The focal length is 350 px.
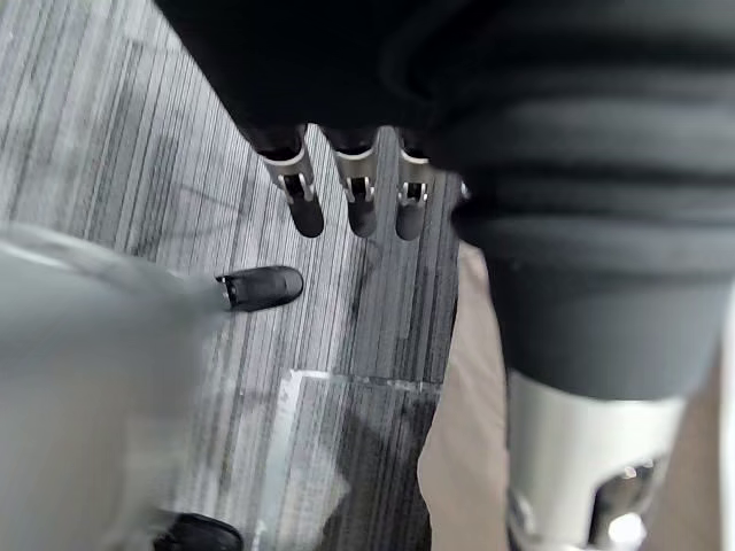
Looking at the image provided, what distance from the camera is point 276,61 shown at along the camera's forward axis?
0.06 m

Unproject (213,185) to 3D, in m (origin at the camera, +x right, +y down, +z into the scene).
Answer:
(-0.268, -0.164, 0.569)

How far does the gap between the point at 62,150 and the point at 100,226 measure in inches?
4.99

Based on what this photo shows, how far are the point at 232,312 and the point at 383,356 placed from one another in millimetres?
266

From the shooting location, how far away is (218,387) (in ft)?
1.84

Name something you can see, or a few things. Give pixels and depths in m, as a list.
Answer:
- striped floor [137,148]: 0.548 m

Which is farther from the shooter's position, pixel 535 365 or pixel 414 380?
pixel 414 380

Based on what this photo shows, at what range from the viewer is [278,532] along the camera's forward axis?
577mm

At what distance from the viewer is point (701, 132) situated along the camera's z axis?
0.04 meters

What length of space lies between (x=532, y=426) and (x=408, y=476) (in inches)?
25.40

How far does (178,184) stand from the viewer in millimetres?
558

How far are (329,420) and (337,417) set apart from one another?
0.01 meters

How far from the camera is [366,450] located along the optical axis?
61.1 centimetres

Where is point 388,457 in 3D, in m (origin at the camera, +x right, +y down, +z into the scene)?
(0.021, 0.306, 0.619)

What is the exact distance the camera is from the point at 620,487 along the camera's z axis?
0.06 m

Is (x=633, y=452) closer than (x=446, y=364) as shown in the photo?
Yes

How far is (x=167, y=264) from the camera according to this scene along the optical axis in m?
0.55
